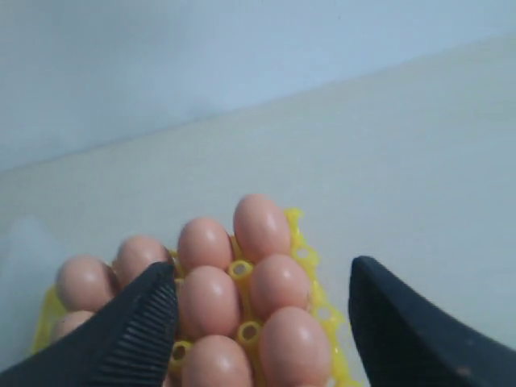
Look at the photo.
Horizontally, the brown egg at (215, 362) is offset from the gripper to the left.
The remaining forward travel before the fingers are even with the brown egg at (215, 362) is 7.2 cm.
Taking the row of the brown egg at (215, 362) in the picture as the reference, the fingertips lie above it.
